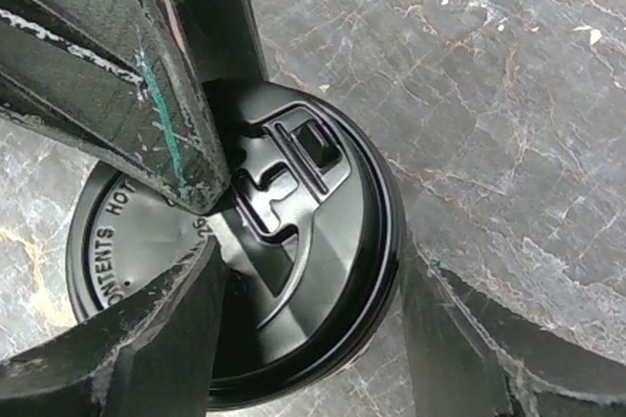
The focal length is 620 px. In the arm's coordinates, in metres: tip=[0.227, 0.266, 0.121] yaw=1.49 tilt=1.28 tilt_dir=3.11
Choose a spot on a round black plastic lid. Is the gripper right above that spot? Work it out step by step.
Round black plastic lid: pixel (305, 224)
Going straight down, the gripper lands at: (310, 253)
Offset right in the image ≈ -0.002 m
Offset up in the image ≈ 0.007 m
Image right, in the arm's axes = (cos(yaw), sin(yaw)) = (cos(1.49), sin(1.49)) = (0.081, 0.997)
Image up, in the arm's axes = (-sin(yaw), cos(yaw)) = (-0.997, 0.081)
Move = offset right * image right + offset up * image up = -0.002 * (0.081, 0.997) + 0.007 * (-0.997, 0.081) = (-0.007, -0.001) m
New position = tip + move = (0.227, 0.266) + (-0.007, -0.001) = (0.220, 0.265) m
Length of the move = sqrt((-0.007)^2 + (-0.001)^2) = 0.007 m
Lined up (within 0.02 m)? 0.007 < 0.02, so yes
